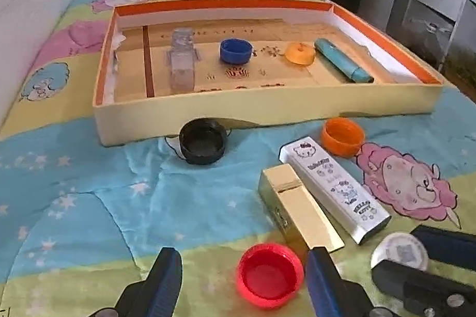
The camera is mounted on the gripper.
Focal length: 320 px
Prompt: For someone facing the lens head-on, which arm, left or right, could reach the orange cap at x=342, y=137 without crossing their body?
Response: left

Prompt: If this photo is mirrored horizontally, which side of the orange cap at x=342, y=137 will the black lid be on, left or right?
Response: right

